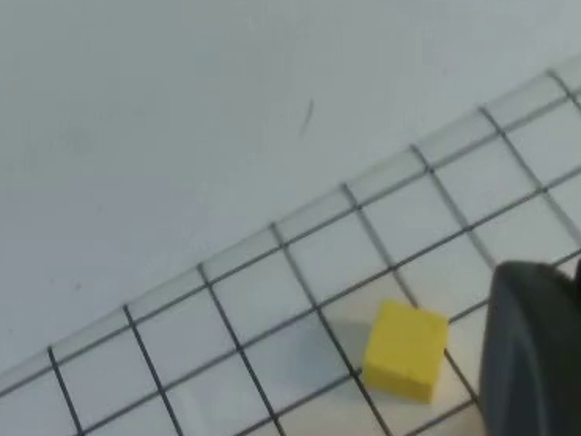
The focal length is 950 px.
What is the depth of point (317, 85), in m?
0.48
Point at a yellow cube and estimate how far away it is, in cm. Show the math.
Position in the image: (403, 351)
Endpoints: (393, 394), (419, 306)
Size in the image = sqrt((419 - 393)^2 + (394 - 306)^2) = 92 px
Actual size ≈ 4.8 cm
Depth = focal length * actual size / size in the image = 950 * 4.8 / 92 = 49.6 cm
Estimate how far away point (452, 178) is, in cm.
58.6
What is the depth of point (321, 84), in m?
0.48
